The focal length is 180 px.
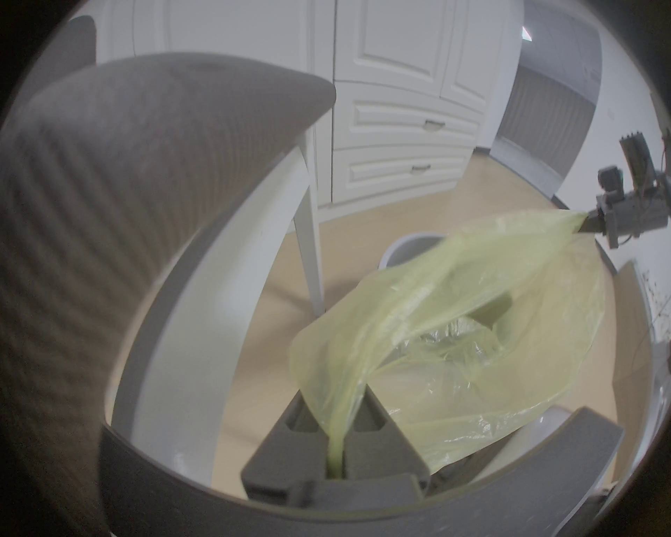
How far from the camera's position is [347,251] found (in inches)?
22.62

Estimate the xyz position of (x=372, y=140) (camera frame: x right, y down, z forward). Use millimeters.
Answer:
(110, -388, 468)

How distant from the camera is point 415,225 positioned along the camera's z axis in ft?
2.179

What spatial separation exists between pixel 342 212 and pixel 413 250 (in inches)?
16.65

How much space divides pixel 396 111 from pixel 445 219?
48.6cm

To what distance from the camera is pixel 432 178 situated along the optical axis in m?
0.732

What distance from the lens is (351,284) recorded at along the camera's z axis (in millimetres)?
506

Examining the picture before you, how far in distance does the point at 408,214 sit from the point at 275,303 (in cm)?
60.7

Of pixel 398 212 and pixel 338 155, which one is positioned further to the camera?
pixel 398 212

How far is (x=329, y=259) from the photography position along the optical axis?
55.5 cm

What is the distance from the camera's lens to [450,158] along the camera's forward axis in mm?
668

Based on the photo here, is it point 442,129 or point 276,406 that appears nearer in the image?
point 276,406

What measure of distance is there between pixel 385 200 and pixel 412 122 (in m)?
0.318

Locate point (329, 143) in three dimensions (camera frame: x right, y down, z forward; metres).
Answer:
(-0.016, -0.336, 0.427)

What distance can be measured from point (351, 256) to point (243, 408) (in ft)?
1.633

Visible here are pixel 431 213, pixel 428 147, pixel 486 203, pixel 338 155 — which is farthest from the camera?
pixel 486 203

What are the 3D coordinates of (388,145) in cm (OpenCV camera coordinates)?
(17.0, -40.0, 50.2)

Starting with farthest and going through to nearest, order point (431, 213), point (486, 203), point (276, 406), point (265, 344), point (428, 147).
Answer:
point (486, 203) > point (431, 213) > point (428, 147) > point (265, 344) > point (276, 406)

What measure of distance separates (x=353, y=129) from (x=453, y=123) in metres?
0.471

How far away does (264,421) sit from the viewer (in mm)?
297

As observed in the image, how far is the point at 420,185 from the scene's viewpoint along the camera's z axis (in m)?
0.737

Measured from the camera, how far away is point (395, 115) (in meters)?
0.425

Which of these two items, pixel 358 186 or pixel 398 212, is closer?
pixel 358 186
